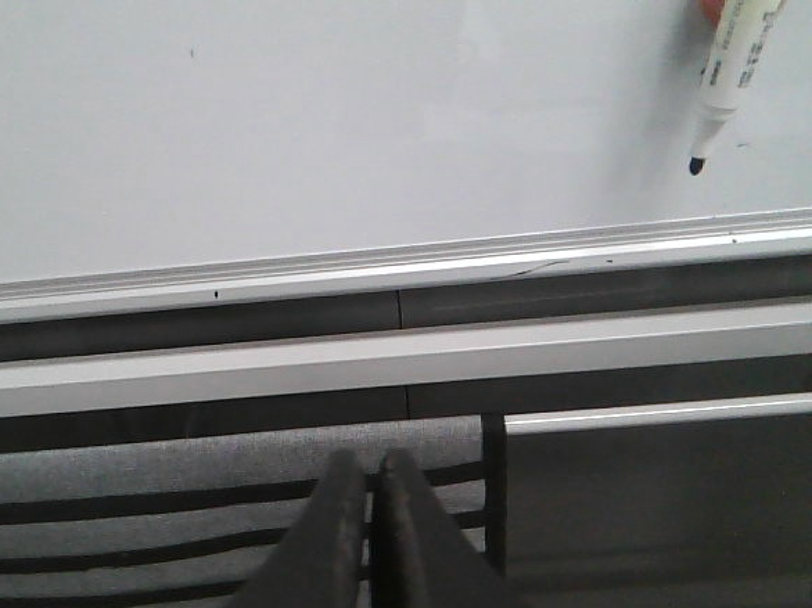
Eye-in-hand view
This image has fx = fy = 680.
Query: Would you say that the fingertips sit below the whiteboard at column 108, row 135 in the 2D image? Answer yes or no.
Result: Yes.
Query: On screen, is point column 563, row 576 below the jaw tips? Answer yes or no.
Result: Yes.
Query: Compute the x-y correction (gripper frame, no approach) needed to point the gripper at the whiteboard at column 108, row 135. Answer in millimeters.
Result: Move the gripper 94 millimeters to the left and 41 millimeters up.
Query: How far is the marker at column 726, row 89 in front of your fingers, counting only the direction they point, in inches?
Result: 5.2 inches.
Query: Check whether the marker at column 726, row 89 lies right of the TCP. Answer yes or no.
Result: Yes
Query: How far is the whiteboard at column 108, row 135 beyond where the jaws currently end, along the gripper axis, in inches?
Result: 6.5 inches forward.
